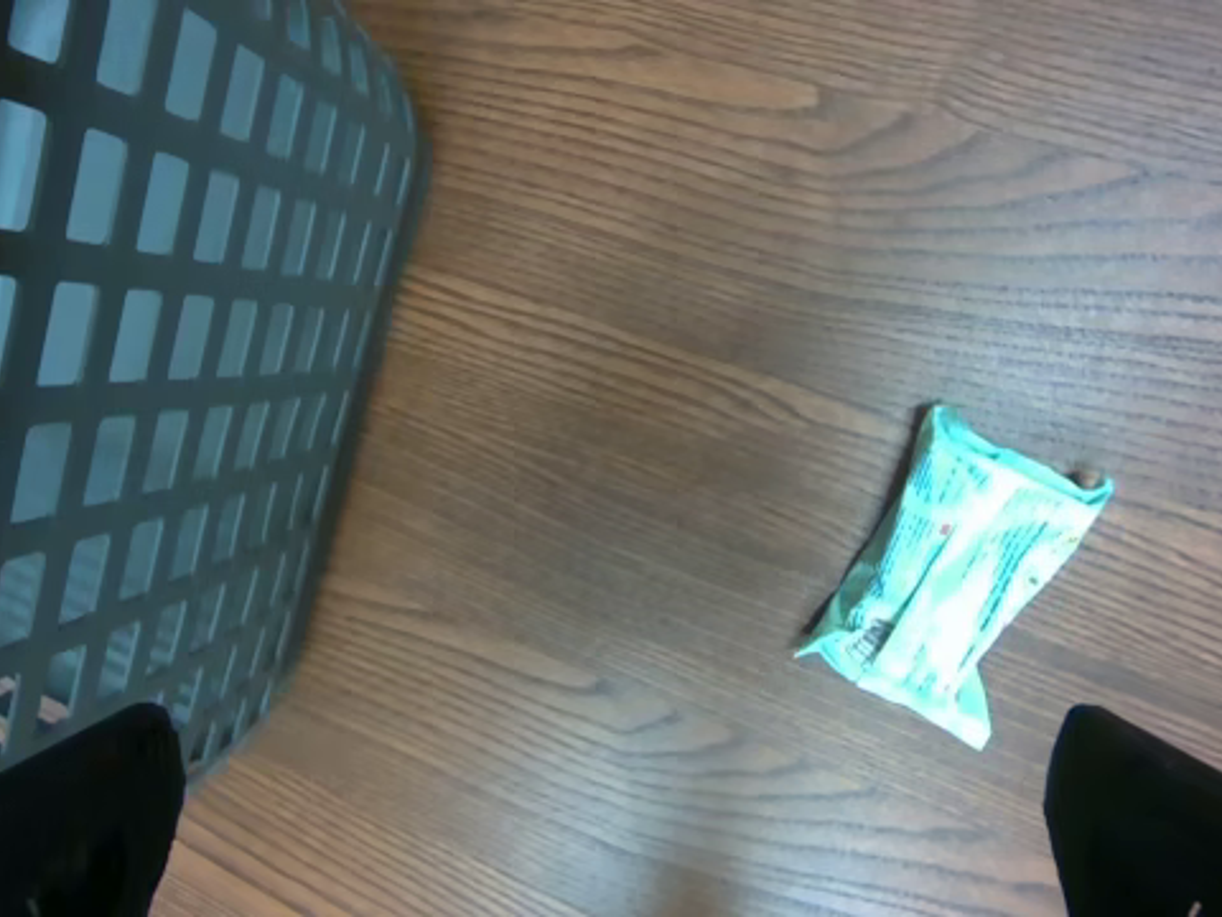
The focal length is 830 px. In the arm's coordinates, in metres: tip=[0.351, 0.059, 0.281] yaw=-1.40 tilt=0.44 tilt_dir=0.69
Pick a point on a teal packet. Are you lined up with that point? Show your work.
Teal packet: pixel (978, 536)
Where the gripper would land: (740, 487)
Offset right in the image ~ 0.099 m
Offset up in the image ~ -0.015 m
Image right, in the arm's axes = (cos(yaw), sin(yaw)) = (cos(-1.40), sin(-1.40)) = (0.170, -0.985)
Image up, in the arm's axes = (-sin(yaw), cos(yaw)) = (0.985, 0.170)
Move = offset right * image right + offset up * image up = 0.099 * (0.170, -0.985) + (-0.015) * (0.985, 0.170) = (0.002, -0.100) m
New position = tip + move = (0.351, 0.059) + (0.002, -0.100) = (0.353, -0.041) m
Distance to move = sqrt(0.002**2 + (-0.100)**2) = 0.100 m
Lined up (within 0.02 m)? 0.100 >= 0.02, so no
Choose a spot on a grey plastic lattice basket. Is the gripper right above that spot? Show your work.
Grey plastic lattice basket: pixel (67, 449)
Where the gripper would land: (740, 487)
Offset right in the image ~ -0.161 m
Offset up in the image ~ 0.025 m
Image right, in the arm's axes = (cos(yaw), sin(yaw)) = (cos(-1.40), sin(-1.40)) = (0.170, -0.985)
Image up, in the arm's axes = (-sin(yaw), cos(yaw)) = (0.985, 0.170)
Move = offset right * image right + offset up * image up = -0.161 * (0.170, -0.985) + 0.025 * (0.985, 0.170) = (-0.003, 0.163) m
New position = tip + move = (0.351, 0.059) + (-0.003, 0.163) = (0.348, 0.222) m
Distance to move = sqrt((-0.003)**2 + 0.163**2) = 0.163 m
Lined up (within 0.02 m)? 0.163 >= 0.02, so no
